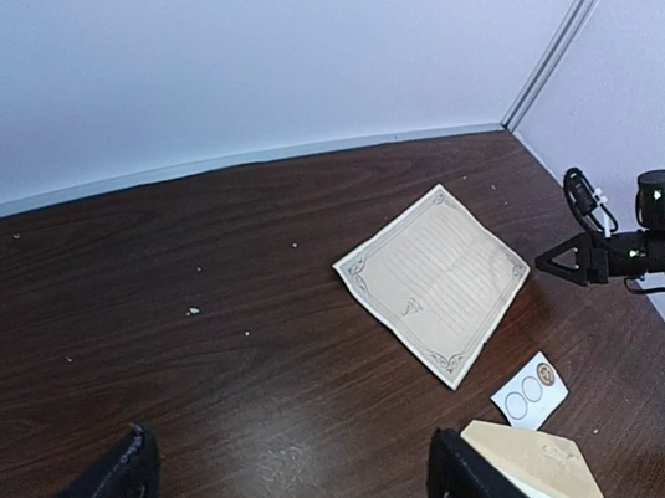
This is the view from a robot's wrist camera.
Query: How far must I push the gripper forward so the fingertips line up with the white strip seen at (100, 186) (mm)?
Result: Approximately 374 mm.
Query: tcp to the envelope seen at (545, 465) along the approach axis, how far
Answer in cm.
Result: Around 14.7 cm forward.
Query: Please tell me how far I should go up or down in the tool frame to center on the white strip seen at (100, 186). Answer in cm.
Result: Go 4.8 cm down.
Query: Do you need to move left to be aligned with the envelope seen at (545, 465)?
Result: no
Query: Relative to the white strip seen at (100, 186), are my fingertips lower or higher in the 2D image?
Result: The fingertips are lower in the 2D image.
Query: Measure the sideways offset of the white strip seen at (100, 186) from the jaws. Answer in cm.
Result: Roughly 22.7 cm to the left.
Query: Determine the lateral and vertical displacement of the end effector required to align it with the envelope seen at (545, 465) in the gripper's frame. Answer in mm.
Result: The gripper should go 262 mm to the right and 267 mm down.
